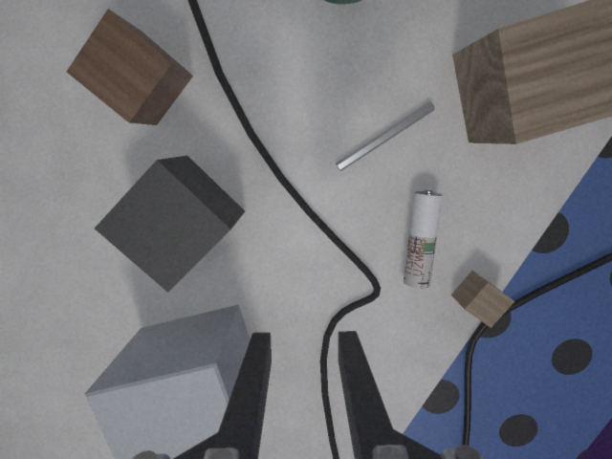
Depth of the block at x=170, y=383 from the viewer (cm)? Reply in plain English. That's 15.7 centimeters.
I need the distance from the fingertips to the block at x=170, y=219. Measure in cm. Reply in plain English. Approximately 7.8 centimeters.
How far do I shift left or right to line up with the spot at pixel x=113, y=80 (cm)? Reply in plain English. 7.9 centimeters to the left to line up with the spot at pixel x=113, y=80.
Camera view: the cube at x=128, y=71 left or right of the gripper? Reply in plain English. Left.
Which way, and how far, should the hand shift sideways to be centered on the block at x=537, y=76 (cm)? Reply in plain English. Approximately 9.0 centimeters to the right.
